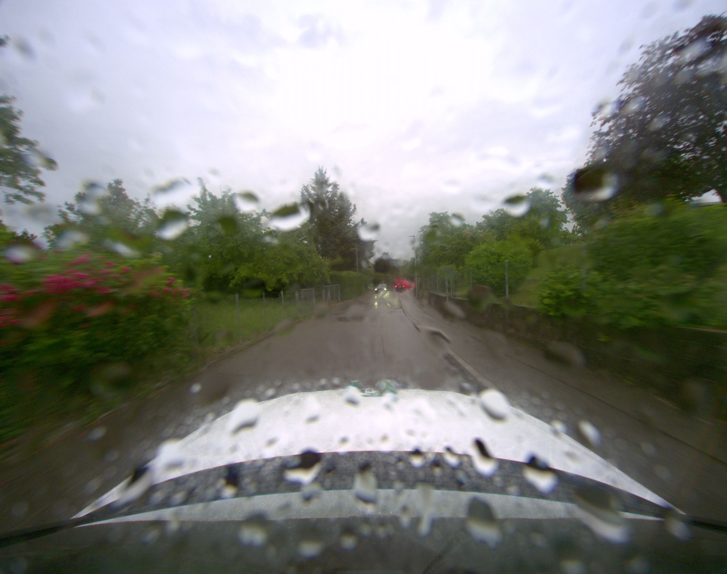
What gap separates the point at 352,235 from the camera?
40.2 meters

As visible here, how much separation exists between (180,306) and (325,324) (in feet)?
19.6

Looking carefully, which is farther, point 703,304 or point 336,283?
point 336,283

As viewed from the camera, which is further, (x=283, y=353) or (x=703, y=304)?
(x=283, y=353)

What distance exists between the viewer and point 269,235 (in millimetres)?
18546

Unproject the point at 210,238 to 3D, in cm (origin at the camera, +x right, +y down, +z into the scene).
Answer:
(-1017, -299, 1748)

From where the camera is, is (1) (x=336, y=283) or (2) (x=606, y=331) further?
(1) (x=336, y=283)

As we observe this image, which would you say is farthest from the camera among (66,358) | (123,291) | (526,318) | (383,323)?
(383,323)

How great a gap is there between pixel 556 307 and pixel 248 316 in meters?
8.40

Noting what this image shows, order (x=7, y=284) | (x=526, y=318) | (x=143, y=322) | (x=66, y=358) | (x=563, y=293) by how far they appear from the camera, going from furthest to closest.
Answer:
(x=526, y=318)
(x=563, y=293)
(x=143, y=322)
(x=66, y=358)
(x=7, y=284)

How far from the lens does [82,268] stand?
2936 mm

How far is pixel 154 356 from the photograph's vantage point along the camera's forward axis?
12.2ft

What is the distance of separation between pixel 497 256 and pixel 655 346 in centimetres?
634

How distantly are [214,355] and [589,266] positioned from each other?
7512mm

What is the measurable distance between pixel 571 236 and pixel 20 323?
786 centimetres

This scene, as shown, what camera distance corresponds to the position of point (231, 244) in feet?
54.4

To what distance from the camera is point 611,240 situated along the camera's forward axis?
189 inches

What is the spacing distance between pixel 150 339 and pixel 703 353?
640 cm

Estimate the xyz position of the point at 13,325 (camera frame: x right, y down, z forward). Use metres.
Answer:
(-3.11, 0.35, 2.38)

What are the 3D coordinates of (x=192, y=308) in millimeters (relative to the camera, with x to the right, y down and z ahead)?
(-3294, 433, 5099)

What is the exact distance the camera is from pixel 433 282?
20.0 meters

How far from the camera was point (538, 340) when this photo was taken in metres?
5.42

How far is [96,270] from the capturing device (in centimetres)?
314
